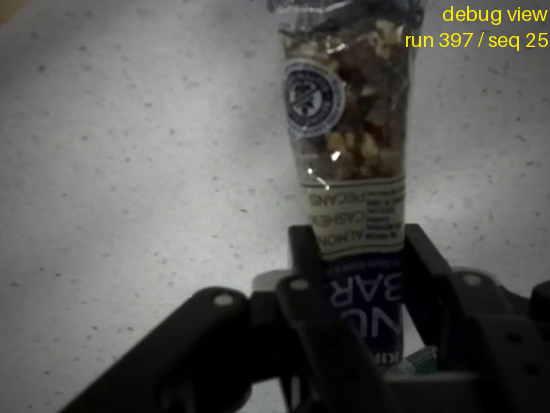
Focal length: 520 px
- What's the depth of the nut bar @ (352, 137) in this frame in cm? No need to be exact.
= 14
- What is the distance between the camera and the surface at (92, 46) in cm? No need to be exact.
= 17
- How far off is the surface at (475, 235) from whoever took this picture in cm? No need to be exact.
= 21
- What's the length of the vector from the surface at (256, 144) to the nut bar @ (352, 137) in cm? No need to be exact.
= 6
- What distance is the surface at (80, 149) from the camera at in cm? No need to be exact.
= 19
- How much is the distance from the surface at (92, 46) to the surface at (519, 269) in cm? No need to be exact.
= 19
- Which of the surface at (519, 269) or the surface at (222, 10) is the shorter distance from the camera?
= surface at (222, 10)
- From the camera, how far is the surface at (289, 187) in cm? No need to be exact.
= 20
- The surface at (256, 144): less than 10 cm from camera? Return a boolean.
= False
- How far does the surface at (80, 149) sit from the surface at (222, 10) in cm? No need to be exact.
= 7
